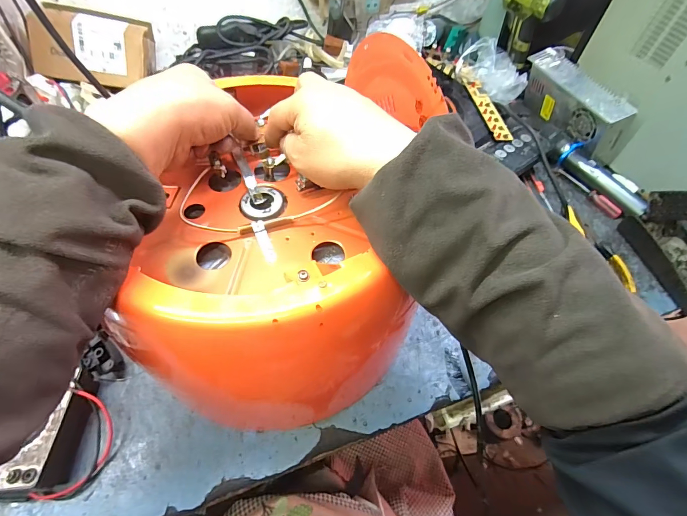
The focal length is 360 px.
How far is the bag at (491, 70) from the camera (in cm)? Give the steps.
Opposite edges: (466, 48), (513, 100)
Actual size ≈ 12.9 cm
Size in pixels = sqrt((513 - 466)^2 + (100 - 48)^2) = 70 px
Distance = focal length * actual size / size in pixels = 360 * 12.9 / 70 = 66.3 cm
